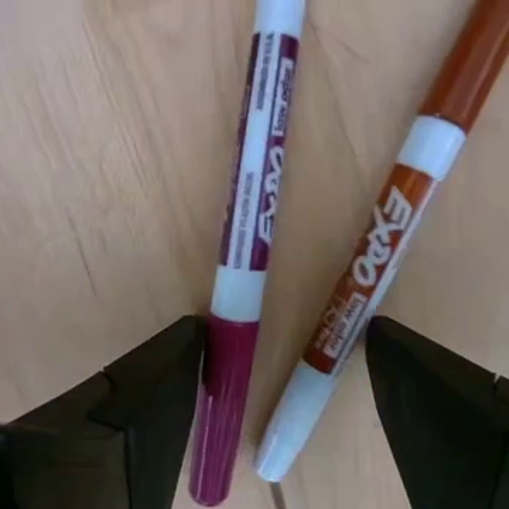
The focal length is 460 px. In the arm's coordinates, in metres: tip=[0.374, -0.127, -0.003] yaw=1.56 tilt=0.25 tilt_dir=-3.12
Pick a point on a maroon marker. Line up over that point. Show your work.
Maroon marker: at (238, 269)
Going straight down, the gripper lands at: (285, 337)
Offset right in the image ≈ -0.011 m
Offset up in the image ≈ 0.018 m
Image right, in the arm's axes = (cos(yaw), sin(yaw)) = (cos(1.56), sin(1.56)) = (0.011, 1.000)
Image up, in the arm's axes = (-sin(yaw), cos(yaw)) = (-1.000, 0.011)
Move = offset right × image right + offset up × image up = -0.011 × (0.011, 1.000) + 0.018 × (-1.000, 0.011) = (-0.018, -0.011) m
New position = tip + move = (0.374, -0.127) + (-0.018, -0.011) = (0.356, -0.138) m
Distance to move = √((-0.018)² + (-0.011)²) = 0.021 m
Lined up already (within 0.02 m)? 0.021 ≥ 0.02, so no
